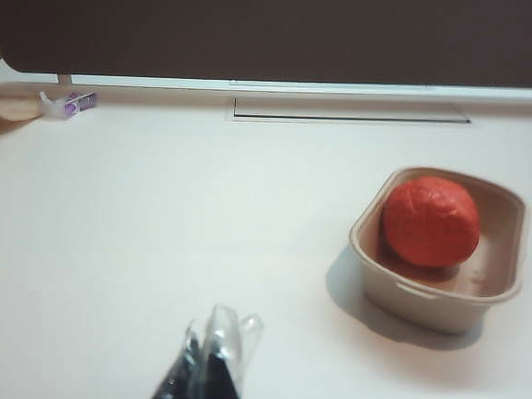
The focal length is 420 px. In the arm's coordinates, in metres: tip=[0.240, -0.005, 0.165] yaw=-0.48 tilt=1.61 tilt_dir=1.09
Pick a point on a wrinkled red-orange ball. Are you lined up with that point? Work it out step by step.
Wrinkled red-orange ball: pixel (432, 224)
Going straight down, the gripper lands: below the picture
Offset right in the picture ≈ 0.152 m
Offset up in the picture ≈ 0.206 m
Picture right, in the arm's axes = (cos(yaw), sin(yaw)) = (cos(-0.48), sin(-0.48)) = (0.887, -0.462)
Picture up, in the arm's axes = (-sin(yaw), cos(yaw)) = (0.462, 0.887)
Move = offset right × picture right + offset up × picture up = 0.152 × (0.887, -0.462) + 0.206 × (0.462, 0.887) = (0.230, 0.112) m
New position = tip + move = (0.240, -0.005) + (0.230, 0.112) = (0.470, 0.107) m
Length of the move = √(0.230² + 0.112²) = 0.256 m
Lined up (within 0.02 m)? 0.256 ≥ 0.02, so no
